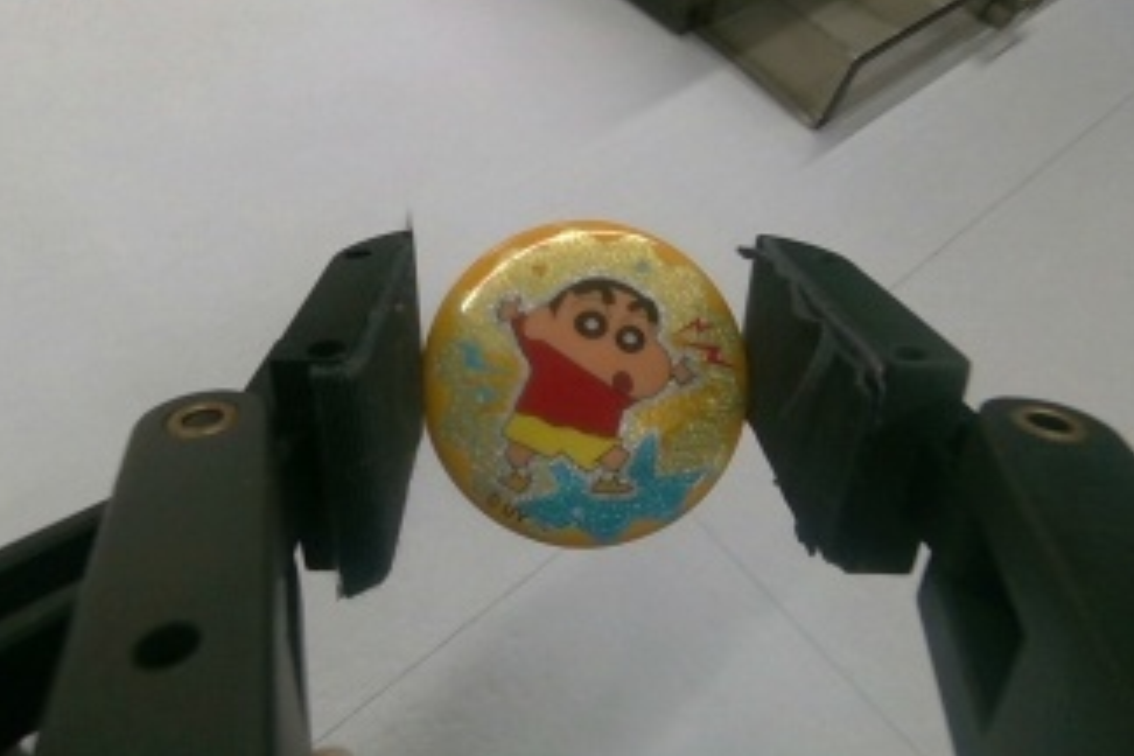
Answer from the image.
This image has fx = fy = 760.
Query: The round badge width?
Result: About 0.039m.
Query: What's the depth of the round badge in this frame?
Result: About 0.092m.
